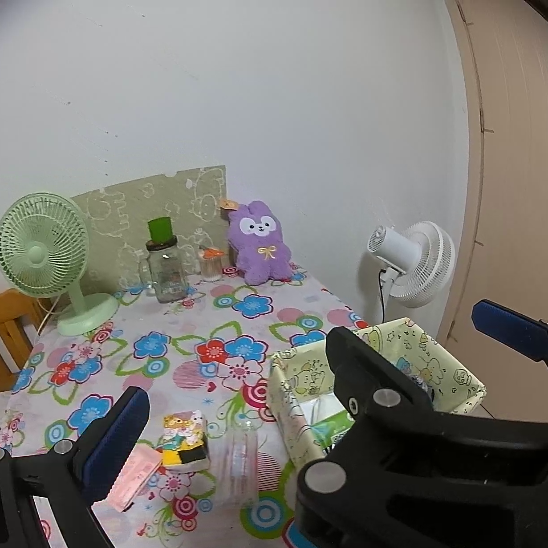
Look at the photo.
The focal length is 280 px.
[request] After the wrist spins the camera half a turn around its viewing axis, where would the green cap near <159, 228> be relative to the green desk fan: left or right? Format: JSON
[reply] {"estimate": "left"}
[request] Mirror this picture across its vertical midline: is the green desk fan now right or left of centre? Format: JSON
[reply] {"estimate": "right"}
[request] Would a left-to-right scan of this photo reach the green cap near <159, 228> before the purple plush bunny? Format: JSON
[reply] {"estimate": "yes"}
